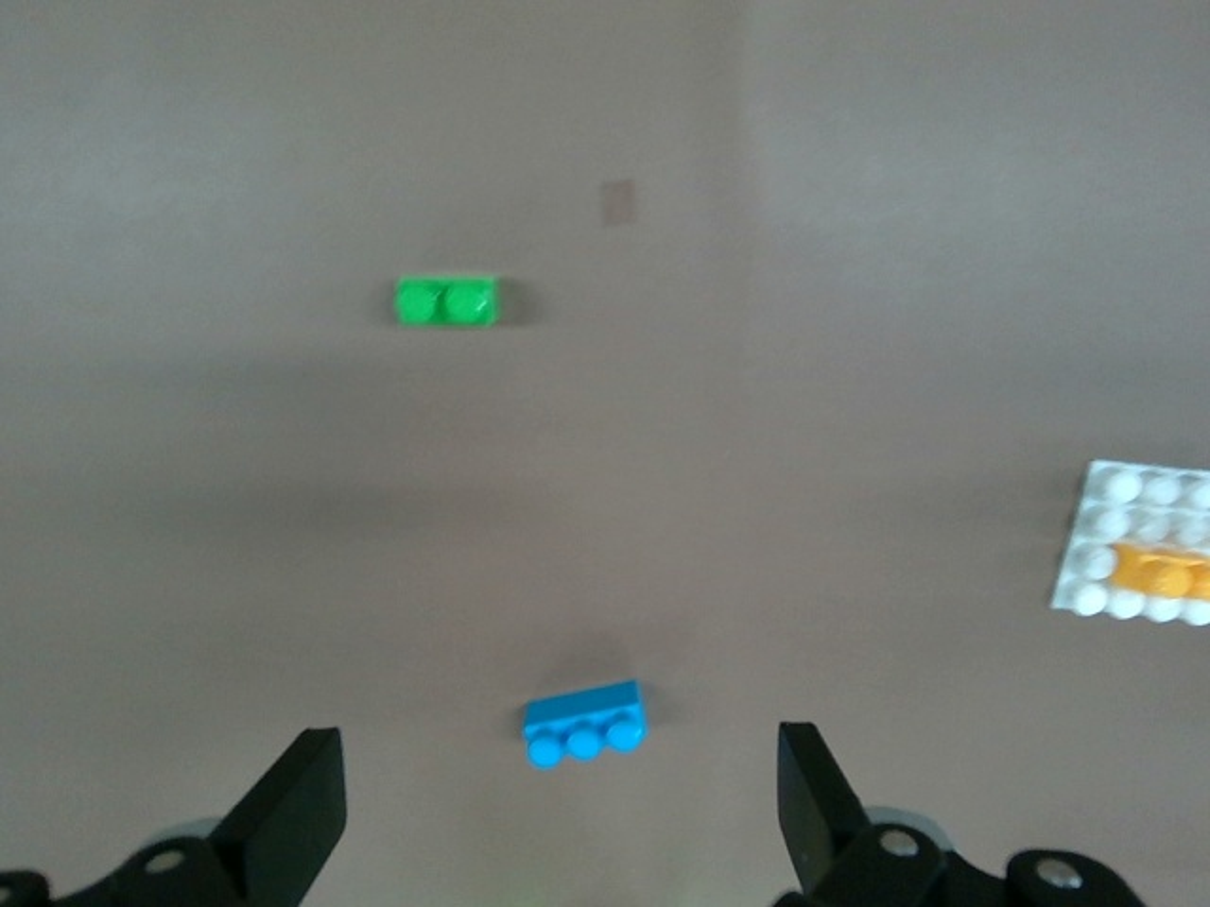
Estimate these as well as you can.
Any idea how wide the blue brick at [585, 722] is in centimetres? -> 5.5 centimetres
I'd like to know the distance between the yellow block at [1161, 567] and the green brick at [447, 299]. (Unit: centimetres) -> 55.6 centimetres
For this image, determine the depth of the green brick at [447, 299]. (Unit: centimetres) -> 48.2 centimetres
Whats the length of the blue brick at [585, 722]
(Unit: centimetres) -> 9.8 centimetres
